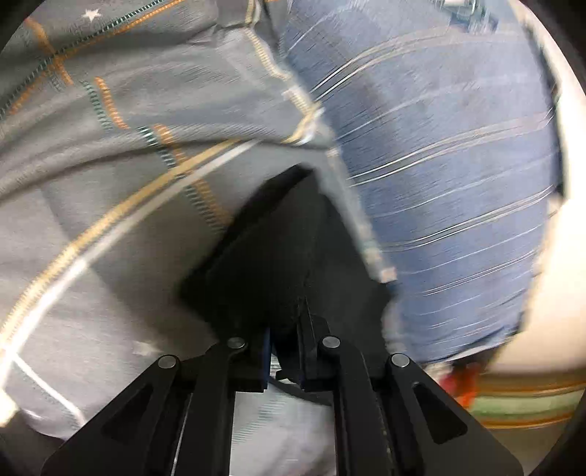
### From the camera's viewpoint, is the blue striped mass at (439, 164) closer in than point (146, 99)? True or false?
False

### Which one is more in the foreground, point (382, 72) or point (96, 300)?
point (96, 300)

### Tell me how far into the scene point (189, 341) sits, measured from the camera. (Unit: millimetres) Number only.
148

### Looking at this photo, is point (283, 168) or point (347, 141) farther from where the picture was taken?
point (347, 141)

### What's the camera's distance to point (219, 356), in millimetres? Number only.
69

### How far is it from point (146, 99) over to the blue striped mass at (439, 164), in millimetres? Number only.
363

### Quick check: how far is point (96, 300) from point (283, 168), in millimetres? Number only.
201

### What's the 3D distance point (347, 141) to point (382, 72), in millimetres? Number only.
121

